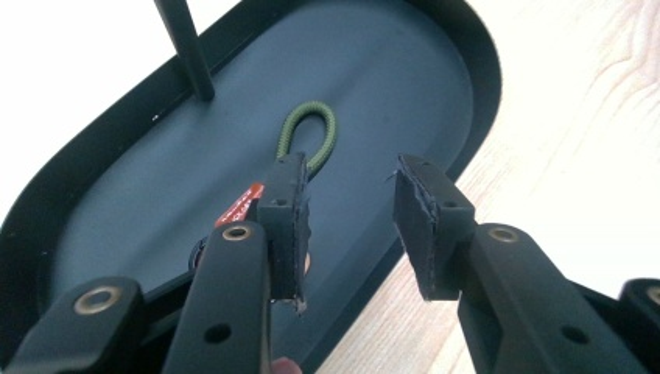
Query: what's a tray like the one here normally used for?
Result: Holding or carrying small items
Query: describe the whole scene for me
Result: A dark tray with rounded ends and a raised rim sits on a light wood-grain surface, with a thin black post rising from it. A green cord loop and something red lie in the tray, partly hidden by the gripper. The gripper's two black jaws are open in the foreground.
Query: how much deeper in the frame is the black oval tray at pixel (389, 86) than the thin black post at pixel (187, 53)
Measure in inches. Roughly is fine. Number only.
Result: 2
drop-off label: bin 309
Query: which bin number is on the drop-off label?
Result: The drop-off label says bin 309.
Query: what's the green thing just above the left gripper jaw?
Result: A loop of green cord
